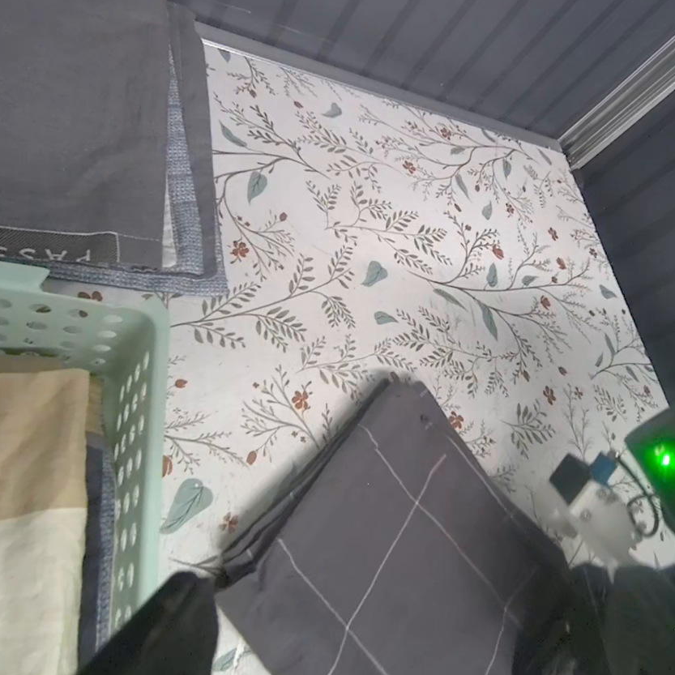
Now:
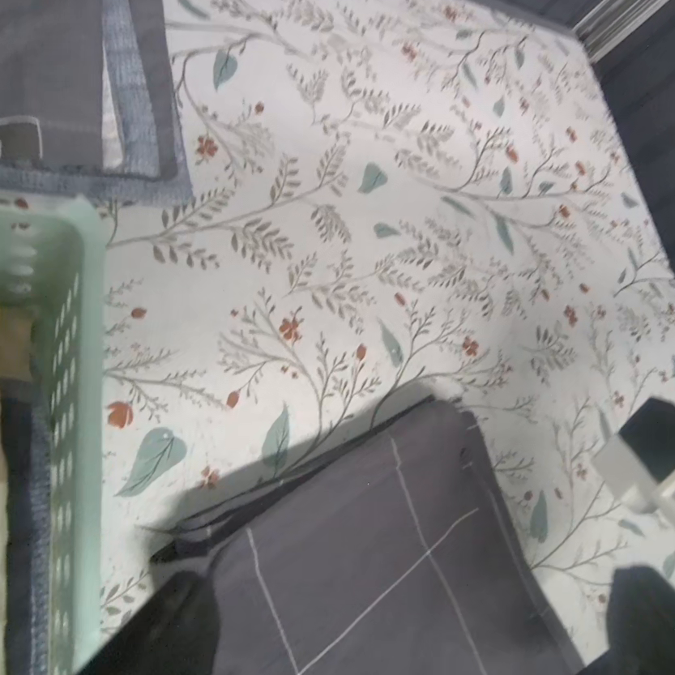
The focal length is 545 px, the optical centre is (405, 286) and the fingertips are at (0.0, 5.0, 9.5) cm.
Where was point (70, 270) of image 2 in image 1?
[140, 349]
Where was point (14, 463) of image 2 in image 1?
[91, 496]
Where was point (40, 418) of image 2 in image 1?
[108, 463]
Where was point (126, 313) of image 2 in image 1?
[171, 383]
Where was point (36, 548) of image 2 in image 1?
[102, 563]
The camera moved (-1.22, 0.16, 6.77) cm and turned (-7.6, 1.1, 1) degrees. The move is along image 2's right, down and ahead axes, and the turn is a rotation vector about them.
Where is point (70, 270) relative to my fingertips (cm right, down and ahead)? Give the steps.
In image 1: (140, 349)
Lens distortion: small
Without the rotation = (140, 349) rotated by (7.6, -1.1, -1) degrees = (129, 281)
Parallax in x = 129 - 70 = 59 px
Pixels from centre = 129 - 405 = -276 px
Depth = (focal length × move right - pixels from centre × move ahead) / parallax = (545 × (-1.22) - (-276) × 6.77) / 59 = (-664.9 - (-1868.52)) / 59 = 1203.62 / 59 = 20.4 cm
Right of the camera = (x - centre x) × depth / focal length = (70 - 405) × 20.4 / 545 = -12.5 cm
Down from the camera = (y - centre y) × depth / focal length = (270 - 286) × 20.4 / 545 = -0.6 cm
Offset = (right, down, depth) - fingertips = (-12.5, -0.6, 20.4) - (0.0, 5.0, 9.5) = (-12.5, -5.6, 10.9) cm
Between the fingers? no
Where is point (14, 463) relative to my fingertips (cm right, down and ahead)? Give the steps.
In image 1: (91, 496)
Lens distortion: small
Without the rotation = (91, 496) rotated by (7.6, -1.1, -1) degrees = (93, 424)
Parallax in x = 93 - 14 = 79 px
Pixels from centre = 93 - 405 = -312 px
Depth = (focal length × move right - pixels from centre × move ahead) / parallax = (545 × (-1.22) - (-312) × 6.77) / 79 = (-664.9 - (-2112.24)) / 79 = 1447.34 / 79 = 18.3 cm
Right of the camera ≈ -13.2 cm
Down from the camera ≈ 5.6 cm
Offset = (right, down, depth) - fingertips = (-13.2, 5.6, 18.3) - (0.0, 5.0, 9.5) = (-13.2, 0.6, 8.8) cm
Between the fingers? no
